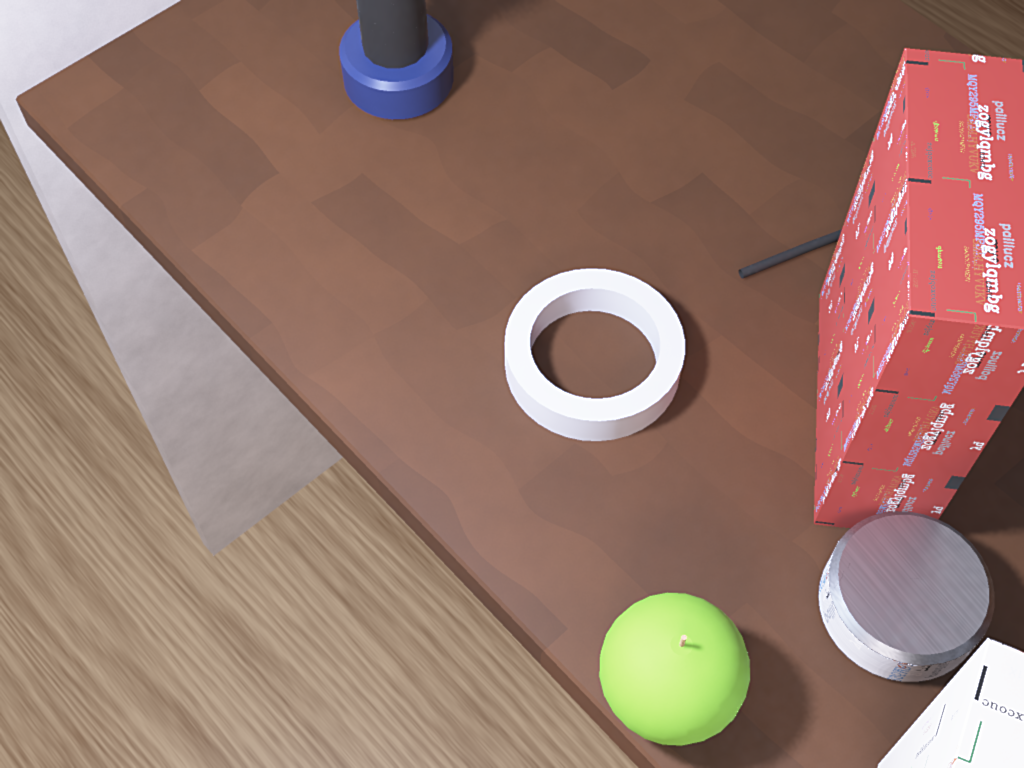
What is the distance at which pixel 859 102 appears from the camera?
91.3cm

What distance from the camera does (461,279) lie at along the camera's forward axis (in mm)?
840

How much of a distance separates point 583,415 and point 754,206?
8.01 inches

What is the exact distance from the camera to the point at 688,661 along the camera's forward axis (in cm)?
64.5

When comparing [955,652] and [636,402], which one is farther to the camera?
[636,402]

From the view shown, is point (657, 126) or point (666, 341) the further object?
point (657, 126)

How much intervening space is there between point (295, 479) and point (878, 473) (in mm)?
988

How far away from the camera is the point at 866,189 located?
2.338 feet

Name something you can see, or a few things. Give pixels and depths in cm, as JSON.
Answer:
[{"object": "box", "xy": [924, 293], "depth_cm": 58.0}, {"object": "can", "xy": [906, 596], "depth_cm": 69.7}]

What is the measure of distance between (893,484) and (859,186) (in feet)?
0.532

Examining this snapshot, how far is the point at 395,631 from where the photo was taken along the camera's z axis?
59.68 inches

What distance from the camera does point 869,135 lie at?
2.949ft

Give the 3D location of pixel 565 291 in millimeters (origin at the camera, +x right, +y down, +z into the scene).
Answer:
(32, -55, 806)

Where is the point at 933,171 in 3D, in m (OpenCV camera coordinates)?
(0.190, -0.096, 0.614)

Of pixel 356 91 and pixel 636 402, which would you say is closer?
pixel 636 402

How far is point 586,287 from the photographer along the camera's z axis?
2.649ft

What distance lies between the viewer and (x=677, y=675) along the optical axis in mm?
643

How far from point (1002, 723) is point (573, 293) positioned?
0.378m
